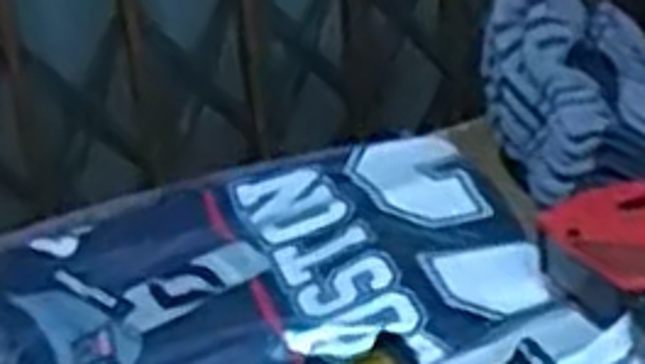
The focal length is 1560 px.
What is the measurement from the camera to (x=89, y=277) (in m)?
1.04

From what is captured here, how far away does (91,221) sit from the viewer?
108.5cm

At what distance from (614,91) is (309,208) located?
0.763 ft

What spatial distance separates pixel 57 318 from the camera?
39.17 inches

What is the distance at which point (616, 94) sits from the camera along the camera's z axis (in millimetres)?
1084

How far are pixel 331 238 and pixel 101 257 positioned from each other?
6.13 inches

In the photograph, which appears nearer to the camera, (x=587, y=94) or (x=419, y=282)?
(x=419, y=282)

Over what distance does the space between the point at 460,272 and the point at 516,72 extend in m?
0.20

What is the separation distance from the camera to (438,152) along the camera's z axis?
1118 millimetres

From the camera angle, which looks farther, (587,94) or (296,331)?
(587,94)

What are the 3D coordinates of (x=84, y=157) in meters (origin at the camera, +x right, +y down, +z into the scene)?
(-0.310, -0.031, 2.051)

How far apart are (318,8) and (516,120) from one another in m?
0.99

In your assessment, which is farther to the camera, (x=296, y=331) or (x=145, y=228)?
(x=145, y=228)

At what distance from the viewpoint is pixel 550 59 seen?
1.13 m

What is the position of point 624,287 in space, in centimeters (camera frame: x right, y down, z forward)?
(17.3, 6.0, 89.1)

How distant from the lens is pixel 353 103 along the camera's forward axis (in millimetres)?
2194

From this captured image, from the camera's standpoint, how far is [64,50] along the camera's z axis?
6.556ft

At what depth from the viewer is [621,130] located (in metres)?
1.05

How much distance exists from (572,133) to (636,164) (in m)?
0.06

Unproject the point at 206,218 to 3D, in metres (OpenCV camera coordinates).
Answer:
(-0.079, 0.025, 1.065)

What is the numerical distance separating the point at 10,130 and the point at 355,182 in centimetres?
101.9
